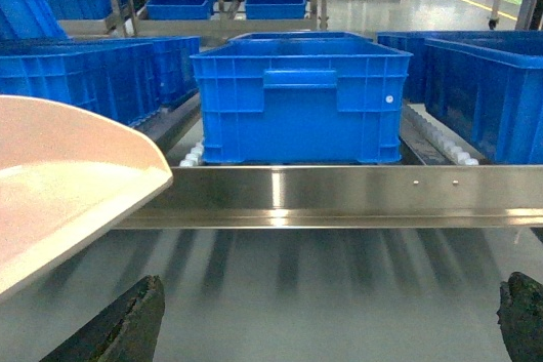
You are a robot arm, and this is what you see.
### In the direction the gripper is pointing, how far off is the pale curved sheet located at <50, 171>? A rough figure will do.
21 centimeters.

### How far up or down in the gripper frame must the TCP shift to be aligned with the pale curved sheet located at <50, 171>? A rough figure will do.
7 centimeters down.

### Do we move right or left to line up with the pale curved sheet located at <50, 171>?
Left.

